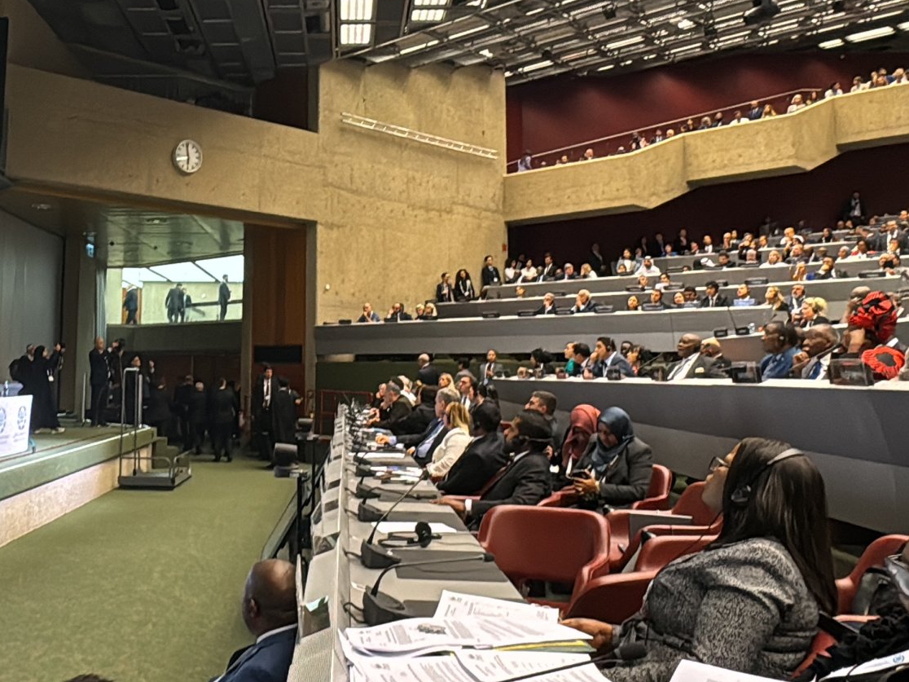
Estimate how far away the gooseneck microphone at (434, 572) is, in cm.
179.9
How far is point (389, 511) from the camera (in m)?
2.35
